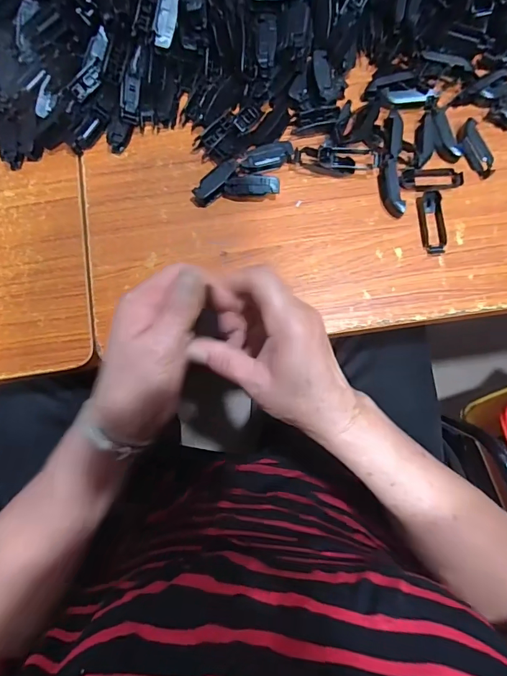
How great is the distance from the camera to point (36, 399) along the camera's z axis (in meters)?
0.477

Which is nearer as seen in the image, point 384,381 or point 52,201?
point 52,201

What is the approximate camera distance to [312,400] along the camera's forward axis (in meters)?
0.272

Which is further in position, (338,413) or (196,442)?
(196,442)

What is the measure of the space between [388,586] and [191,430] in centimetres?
70.5

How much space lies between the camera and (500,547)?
0.280 metres

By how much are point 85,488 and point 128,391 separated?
78 millimetres

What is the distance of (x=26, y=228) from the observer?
37.3 centimetres

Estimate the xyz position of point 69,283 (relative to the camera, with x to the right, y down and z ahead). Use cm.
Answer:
(-16.5, -4.9, 36.4)

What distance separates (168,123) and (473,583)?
1.494ft

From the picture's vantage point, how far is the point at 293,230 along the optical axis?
371mm

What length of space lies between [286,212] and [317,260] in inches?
2.09

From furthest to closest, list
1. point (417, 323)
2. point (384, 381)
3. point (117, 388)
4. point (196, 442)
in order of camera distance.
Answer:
point (196, 442), point (384, 381), point (417, 323), point (117, 388)

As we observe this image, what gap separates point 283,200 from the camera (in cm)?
37.6

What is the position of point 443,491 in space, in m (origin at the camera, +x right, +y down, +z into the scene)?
(0.136, 0.109, 0.289)

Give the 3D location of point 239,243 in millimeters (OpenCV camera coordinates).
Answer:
(-13, -86, 369)

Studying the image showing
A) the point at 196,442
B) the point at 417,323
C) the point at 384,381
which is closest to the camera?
the point at 417,323

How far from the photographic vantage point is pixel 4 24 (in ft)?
1.182

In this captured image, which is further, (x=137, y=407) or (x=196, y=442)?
(x=196, y=442)

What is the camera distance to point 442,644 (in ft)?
0.687

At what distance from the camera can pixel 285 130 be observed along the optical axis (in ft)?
1.244

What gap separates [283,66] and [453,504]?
386 mm

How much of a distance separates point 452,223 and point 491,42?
0.156m
